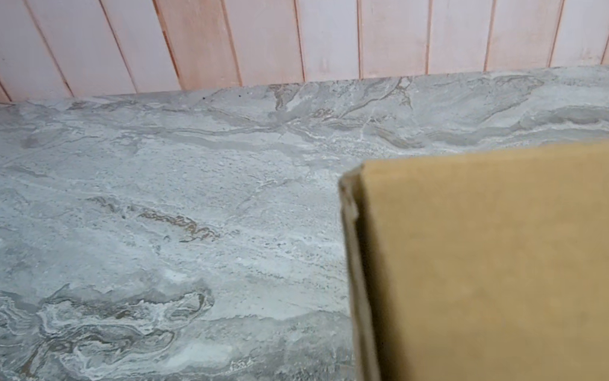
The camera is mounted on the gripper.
In this image, the depth of point (288, 227) is roughly 301mm.
The real-world distance between point (473, 183) and point (155, 48) is approximately 483mm.
From where the picture was taken, point (221, 346) is about 232mm away.
Checking point (30, 3) against point (473, 183), the one with less depth is point (473, 183).
Point (87, 263) sits 303mm from the camera.
From the lens, point (155, 48) is about 491mm away.
The camera sees point (249, 372) at a depth of 216mm.
